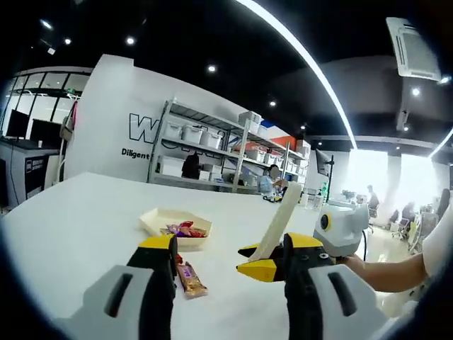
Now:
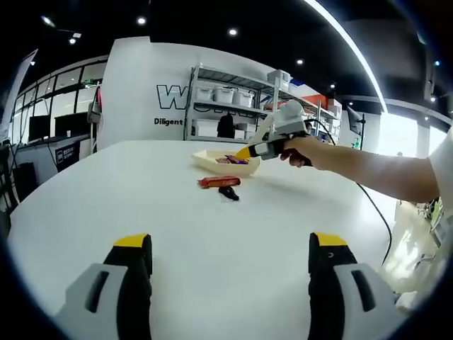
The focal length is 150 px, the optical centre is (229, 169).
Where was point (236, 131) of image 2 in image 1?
[201, 172]
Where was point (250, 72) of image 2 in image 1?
[221, 112]
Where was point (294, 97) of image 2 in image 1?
[263, 139]
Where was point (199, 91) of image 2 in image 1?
[169, 127]
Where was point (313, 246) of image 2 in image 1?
on the gripper
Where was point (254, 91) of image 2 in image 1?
[223, 131]
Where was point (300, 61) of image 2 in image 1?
[273, 103]
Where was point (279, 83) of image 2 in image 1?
[249, 125]
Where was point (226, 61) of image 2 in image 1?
[200, 98]
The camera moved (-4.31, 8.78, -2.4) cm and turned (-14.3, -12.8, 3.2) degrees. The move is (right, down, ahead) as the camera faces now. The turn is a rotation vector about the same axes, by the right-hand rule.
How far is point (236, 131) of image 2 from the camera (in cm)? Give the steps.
Match in image 1: (201, 172)
Lens distortion: small
Corrected for the turn = (201, 172) rotated by (14.3, 12.8, -3.2) degrees = (234, 135)
Parallax in y = 135 - 131 = 4 px, too small to triangulate
Depth by eye ≈ 262.4 cm
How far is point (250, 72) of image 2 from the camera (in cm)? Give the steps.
Match in image 1: (221, 112)
Lens distortion: too large to triangulate
Depth by eye ≈ 271.8 cm
